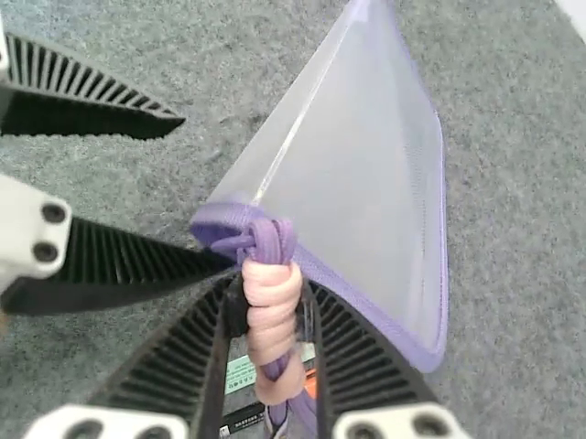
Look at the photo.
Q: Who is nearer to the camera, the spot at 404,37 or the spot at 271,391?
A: spot at 271,391
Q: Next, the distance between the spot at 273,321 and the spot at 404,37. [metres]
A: 0.301
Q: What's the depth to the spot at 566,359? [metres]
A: 0.299
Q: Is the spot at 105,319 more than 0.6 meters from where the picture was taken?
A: no
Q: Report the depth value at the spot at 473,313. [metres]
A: 0.291
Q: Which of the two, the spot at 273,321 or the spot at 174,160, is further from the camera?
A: spot at 174,160
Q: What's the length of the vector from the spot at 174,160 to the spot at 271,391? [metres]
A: 0.189
